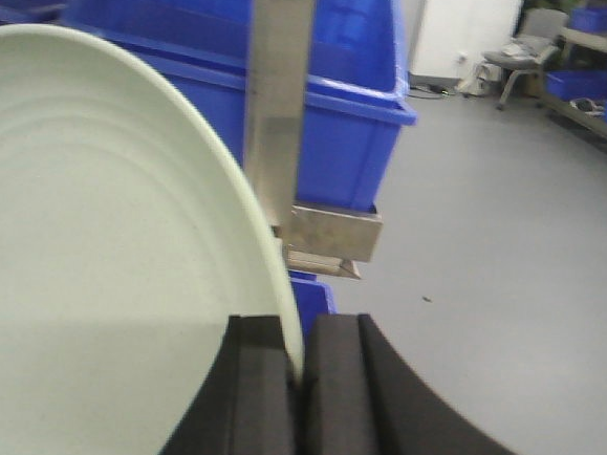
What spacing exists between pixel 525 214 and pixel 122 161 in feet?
7.826

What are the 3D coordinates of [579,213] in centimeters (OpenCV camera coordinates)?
(122.7, -6.4, 234.2)

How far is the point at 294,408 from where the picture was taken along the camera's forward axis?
0.089 meters

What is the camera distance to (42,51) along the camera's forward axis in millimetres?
153

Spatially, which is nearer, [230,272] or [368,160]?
[230,272]

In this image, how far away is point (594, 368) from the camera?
1.475m

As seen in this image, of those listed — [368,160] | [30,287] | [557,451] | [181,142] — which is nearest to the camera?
[181,142]

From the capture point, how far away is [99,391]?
166 millimetres

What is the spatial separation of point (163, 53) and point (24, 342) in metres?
0.494

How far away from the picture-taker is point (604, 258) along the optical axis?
201.6cm

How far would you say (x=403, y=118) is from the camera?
2.081 feet

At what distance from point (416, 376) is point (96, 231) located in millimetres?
114

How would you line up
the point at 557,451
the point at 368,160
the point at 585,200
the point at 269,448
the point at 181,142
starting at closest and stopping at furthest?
the point at 269,448
the point at 181,142
the point at 368,160
the point at 557,451
the point at 585,200

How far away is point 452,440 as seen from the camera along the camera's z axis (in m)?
0.072

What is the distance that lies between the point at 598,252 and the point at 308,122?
1823 mm

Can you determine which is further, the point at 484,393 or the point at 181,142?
the point at 484,393

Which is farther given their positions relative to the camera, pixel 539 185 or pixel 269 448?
pixel 539 185

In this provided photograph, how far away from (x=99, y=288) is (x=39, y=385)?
39 millimetres

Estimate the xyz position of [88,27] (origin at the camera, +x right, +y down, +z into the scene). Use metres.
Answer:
(-0.242, -0.225, 0.581)

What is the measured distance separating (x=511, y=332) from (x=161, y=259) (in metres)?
1.619

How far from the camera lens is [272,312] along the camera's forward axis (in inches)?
5.12

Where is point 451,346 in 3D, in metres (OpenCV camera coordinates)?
(0.428, 0.345, 1.529)

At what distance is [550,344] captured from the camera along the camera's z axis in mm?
1557
